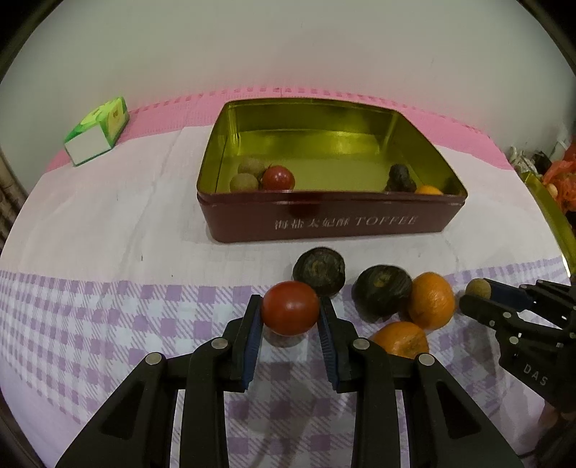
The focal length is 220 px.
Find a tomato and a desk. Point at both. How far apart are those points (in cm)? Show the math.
Tomato: at (290, 307), depth ≈ 10.1 cm
Desk: at (108, 223), depth ≈ 17.6 cm
Offset in the image plane ≈ 19.9 cm
Depth offset = 17.6 - 10.1 = 7.5 cm
Total distance = √(offset in the image plane² + depth offset²) = √(19.9² + 7.5²) = 21.3 cm
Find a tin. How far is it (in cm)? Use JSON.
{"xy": [335, 220], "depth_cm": 16.0}
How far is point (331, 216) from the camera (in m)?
0.157
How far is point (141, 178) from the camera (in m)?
0.214
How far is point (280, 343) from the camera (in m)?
0.133
